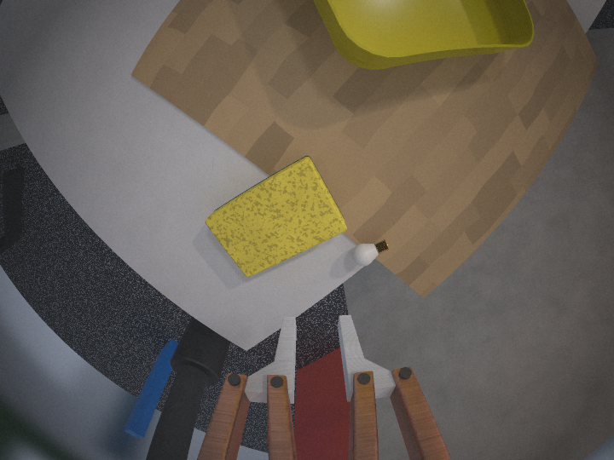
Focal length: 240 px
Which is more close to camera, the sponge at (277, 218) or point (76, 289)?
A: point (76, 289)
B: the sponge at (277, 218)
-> B
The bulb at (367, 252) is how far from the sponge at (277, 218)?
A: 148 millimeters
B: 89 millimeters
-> B
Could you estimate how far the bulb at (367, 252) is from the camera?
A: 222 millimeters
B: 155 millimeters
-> A
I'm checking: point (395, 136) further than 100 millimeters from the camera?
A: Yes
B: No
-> A
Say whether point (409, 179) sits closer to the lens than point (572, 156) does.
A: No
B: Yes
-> B
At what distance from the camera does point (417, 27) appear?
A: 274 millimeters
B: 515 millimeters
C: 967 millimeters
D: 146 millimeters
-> D
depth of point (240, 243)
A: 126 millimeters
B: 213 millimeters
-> B
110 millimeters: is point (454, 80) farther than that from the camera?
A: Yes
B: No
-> A
